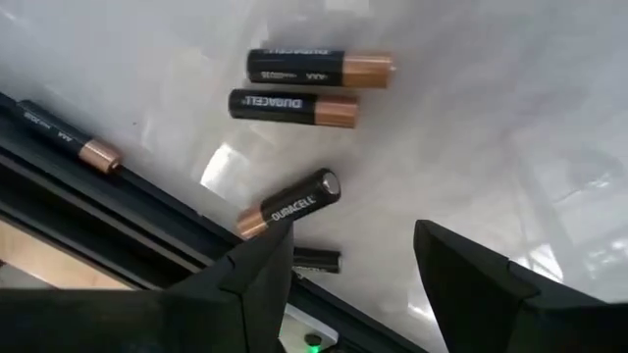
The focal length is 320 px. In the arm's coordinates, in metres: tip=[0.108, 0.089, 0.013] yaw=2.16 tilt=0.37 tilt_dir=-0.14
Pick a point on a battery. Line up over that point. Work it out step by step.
Battery: pixel (290, 67)
Where the gripper would land: (356, 193)
Error right in the image ≈ -0.021 m
Error up in the image ≈ 0.051 m
Image right, in the arm's axes = (cos(yaw), sin(yaw)) = (cos(2.16), sin(2.16)) = (-0.556, 0.831)
Image up, in the arm's axes = (-sin(yaw), cos(yaw)) = (-0.831, -0.556)
Move = error right * image right + error up * image up = -0.021 * (-0.556, 0.831) + 0.051 * (-0.831, -0.556) = (-0.031, -0.046) m
New position = tip + move = (0.108, 0.089) + (-0.031, -0.046) = (0.077, 0.043) m
Length of the move = sqrt((-0.031)^2 + (-0.046)^2) = 0.055 m
Lined up before the move (within 0.02 m)? 0.055 >= 0.02, so no
